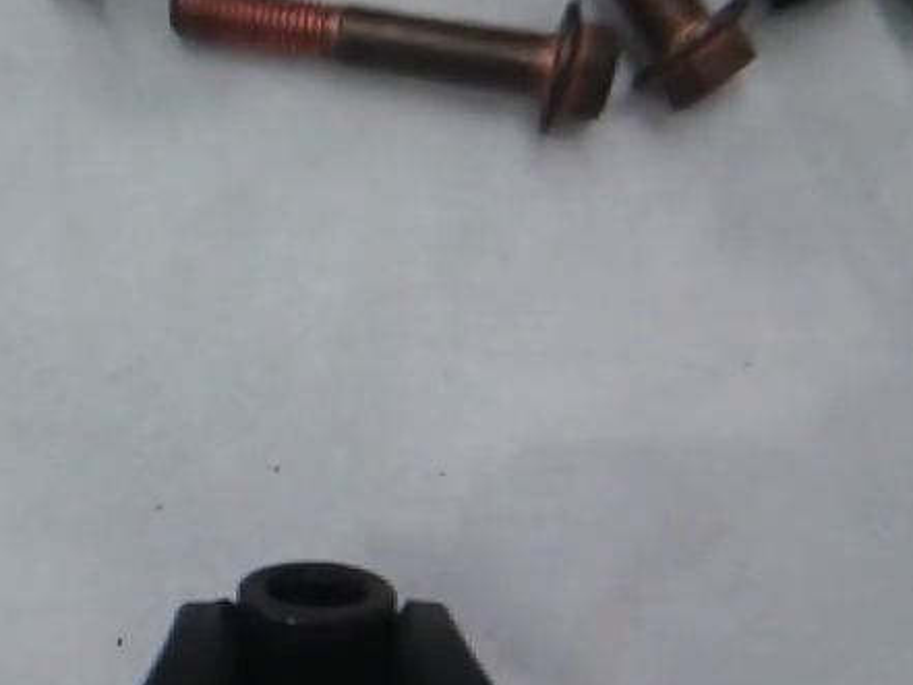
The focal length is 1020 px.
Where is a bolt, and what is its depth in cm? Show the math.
Location: (568, 67)
Edges: (238, 47), (614, 69)
Size in the image = sqrt((614 - 238)**2 + (69 - 47)**2) = 377 px
Physical size ~ 6.1 cm
Distance = focal length * physical size / size in the image = 1020 * 6.1 / 377 = 16.5 cm
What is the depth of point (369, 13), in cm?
16.5
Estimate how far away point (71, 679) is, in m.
0.207
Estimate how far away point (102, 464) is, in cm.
19.6
